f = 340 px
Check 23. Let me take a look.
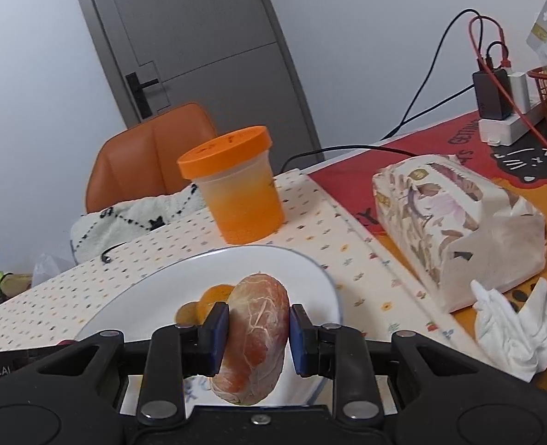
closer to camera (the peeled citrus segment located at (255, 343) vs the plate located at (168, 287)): the peeled citrus segment
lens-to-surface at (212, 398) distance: 18.4cm
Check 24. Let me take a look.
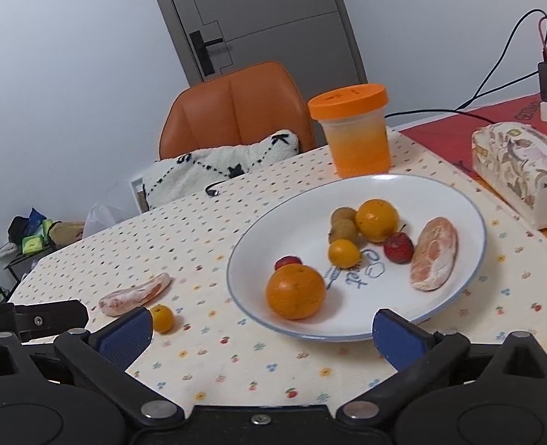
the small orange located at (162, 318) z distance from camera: 28.0cm
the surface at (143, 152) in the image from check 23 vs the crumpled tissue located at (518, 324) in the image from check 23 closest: the crumpled tissue located at (518, 324) in the image from check 23
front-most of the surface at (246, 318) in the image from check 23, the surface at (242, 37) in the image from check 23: the surface at (246, 318) in the image from check 23
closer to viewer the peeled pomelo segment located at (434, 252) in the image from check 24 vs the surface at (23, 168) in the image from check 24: the peeled pomelo segment located at (434, 252) in the image from check 24
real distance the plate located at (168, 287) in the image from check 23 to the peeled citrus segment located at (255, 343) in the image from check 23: 18.4cm
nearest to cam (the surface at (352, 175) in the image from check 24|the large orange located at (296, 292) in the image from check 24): the large orange located at (296, 292) in the image from check 24
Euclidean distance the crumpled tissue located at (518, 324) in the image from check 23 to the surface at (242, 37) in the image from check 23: 170.9cm
